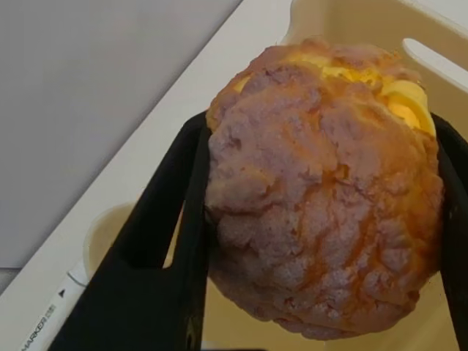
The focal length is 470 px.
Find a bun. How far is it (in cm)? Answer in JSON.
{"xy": [325, 191], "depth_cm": 9.9}
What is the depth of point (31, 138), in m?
0.250
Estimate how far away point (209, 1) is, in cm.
29.2
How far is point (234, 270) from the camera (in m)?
0.105
